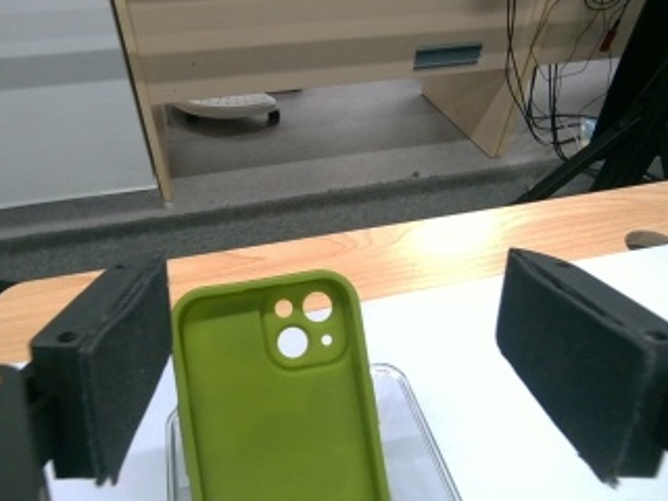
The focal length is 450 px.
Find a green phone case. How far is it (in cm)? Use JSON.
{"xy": [276, 408], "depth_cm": 18.3}
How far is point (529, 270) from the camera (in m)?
0.090
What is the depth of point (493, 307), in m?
0.314
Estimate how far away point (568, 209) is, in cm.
42.9
